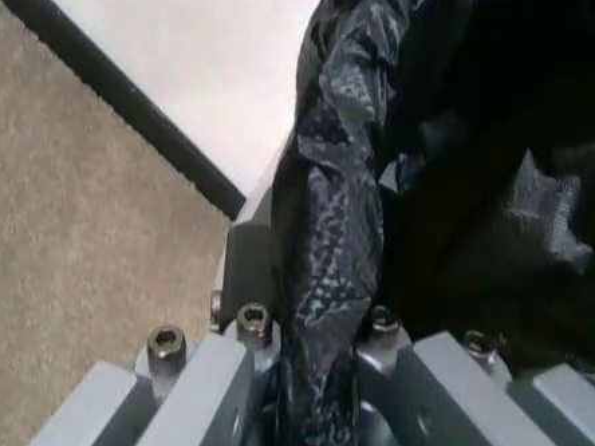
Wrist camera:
- From where the camera stands, is point (192, 186) or point (22, 119) closer?
- Point (22, 119)
- Which is the more faraway one, point (211, 110) or point (375, 378)?
- Point (211, 110)
- which one is more distant point (316, 433) or point (115, 352)
- Point (115, 352)
- Say the depth of point (20, 273). Roughly is fine.
- 0.44 m
